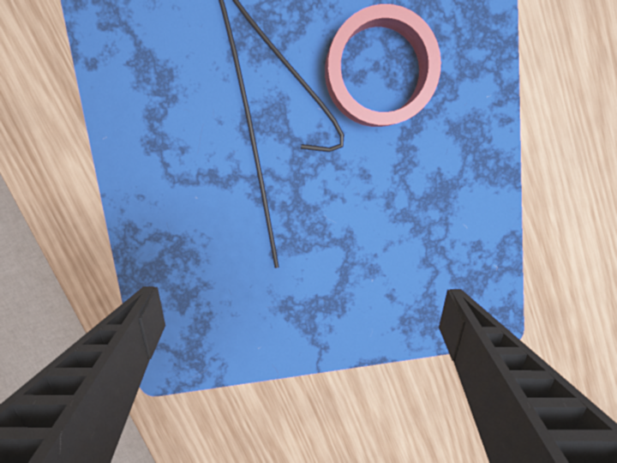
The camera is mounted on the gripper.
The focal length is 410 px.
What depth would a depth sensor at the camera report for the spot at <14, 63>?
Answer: 34 cm
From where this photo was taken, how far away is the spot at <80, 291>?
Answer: 38 cm
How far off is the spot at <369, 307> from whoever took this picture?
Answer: 40 cm
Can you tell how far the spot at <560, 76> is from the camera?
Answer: 38 cm
